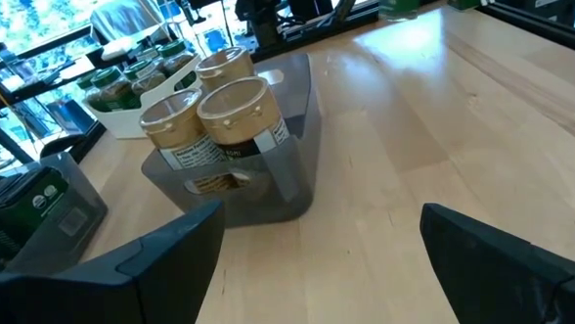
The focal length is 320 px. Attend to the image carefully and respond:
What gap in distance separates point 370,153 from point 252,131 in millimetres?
138

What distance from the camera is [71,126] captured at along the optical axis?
2679mm

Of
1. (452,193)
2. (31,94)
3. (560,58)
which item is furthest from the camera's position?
(31,94)

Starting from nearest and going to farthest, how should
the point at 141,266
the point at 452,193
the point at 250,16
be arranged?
the point at 141,266
the point at 452,193
the point at 250,16

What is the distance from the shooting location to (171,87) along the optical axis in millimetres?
477

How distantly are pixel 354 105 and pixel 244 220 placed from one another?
0.202m

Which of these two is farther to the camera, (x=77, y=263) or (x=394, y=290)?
(x=77, y=263)

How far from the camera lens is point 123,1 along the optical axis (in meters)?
2.560

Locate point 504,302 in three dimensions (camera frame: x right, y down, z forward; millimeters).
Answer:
(50, 32, 70)

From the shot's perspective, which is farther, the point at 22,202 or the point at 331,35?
the point at 331,35

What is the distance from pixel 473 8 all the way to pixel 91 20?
2.867 meters

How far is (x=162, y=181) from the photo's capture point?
0.262m

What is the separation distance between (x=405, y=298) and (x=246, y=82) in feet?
0.613

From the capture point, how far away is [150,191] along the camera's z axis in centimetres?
39.5

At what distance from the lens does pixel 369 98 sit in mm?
391

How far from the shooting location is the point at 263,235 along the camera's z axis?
0.904 ft

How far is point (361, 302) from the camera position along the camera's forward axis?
0.202 metres

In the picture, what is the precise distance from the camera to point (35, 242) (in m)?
0.297

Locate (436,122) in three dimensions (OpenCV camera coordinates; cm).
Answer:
(15.0, -3.9, 31.4)

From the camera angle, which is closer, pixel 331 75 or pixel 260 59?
pixel 331 75

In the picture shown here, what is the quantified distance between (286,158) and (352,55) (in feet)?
1.095

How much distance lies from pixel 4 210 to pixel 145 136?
24.8cm

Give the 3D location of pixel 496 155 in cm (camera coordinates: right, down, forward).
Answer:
(17.3, -0.6, 25.6)
